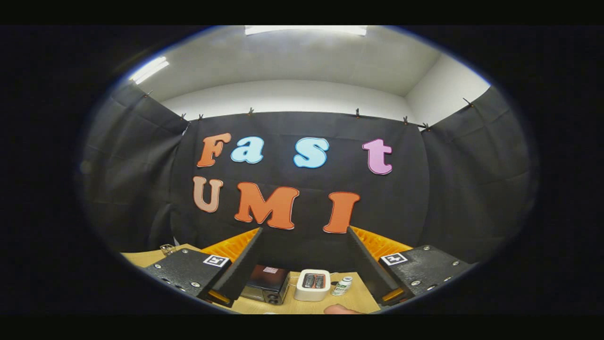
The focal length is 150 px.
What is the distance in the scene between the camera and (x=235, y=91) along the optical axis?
6.635 ft

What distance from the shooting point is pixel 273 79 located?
2.11m

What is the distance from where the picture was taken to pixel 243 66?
1.70 m

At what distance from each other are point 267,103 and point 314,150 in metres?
1.65

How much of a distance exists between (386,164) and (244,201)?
0.90 metres

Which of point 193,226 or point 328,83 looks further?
point 328,83

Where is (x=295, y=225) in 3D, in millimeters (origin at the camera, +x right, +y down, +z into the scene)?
(-55, 308, 795)

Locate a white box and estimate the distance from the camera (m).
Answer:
(312,284), 0.416 m

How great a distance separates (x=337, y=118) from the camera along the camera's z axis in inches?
39.26

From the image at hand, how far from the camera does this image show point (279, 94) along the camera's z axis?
2058 millimetres

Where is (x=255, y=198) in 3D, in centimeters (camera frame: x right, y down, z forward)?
(-28.2, 14.4, 83.4)

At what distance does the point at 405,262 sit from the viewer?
6.3cm

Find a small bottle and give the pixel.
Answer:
(341, 285)

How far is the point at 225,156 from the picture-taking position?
940mm

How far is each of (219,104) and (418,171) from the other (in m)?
2.74

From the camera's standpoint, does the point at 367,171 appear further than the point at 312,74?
No

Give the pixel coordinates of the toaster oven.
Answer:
[265, 283]

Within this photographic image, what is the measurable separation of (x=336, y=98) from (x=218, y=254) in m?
2.57

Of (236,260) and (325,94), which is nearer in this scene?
(236,260)

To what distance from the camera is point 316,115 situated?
1002 millimetres
